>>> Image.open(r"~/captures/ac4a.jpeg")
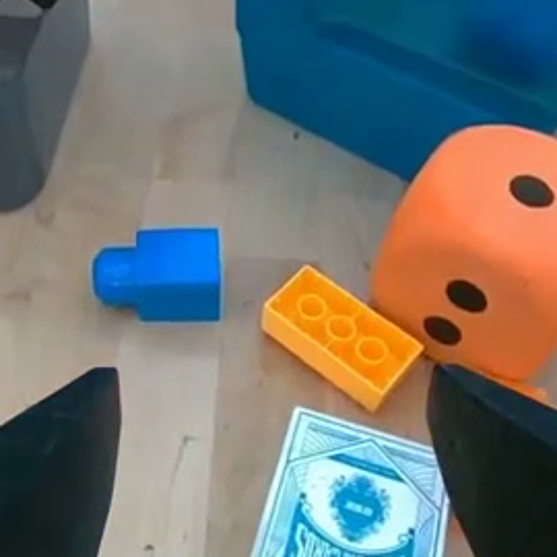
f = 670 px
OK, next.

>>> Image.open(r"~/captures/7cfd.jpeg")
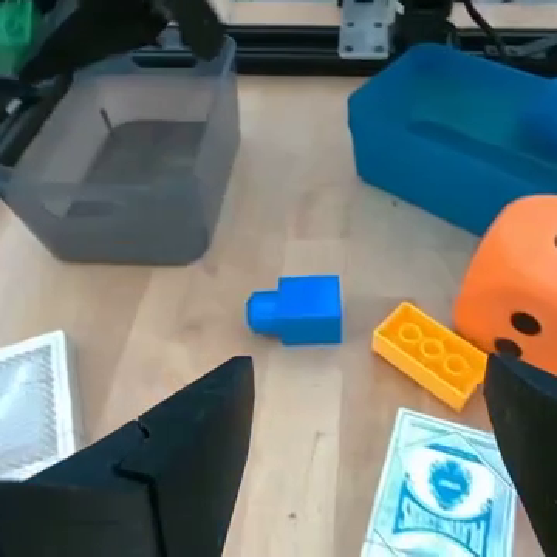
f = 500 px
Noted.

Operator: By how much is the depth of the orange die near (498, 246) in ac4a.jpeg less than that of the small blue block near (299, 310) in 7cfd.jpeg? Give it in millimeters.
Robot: 56 mm
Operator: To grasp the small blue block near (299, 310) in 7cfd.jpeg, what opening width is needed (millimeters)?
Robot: 59 mm
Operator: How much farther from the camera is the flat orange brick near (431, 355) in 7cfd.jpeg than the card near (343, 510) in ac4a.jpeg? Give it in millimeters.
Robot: 50 mm
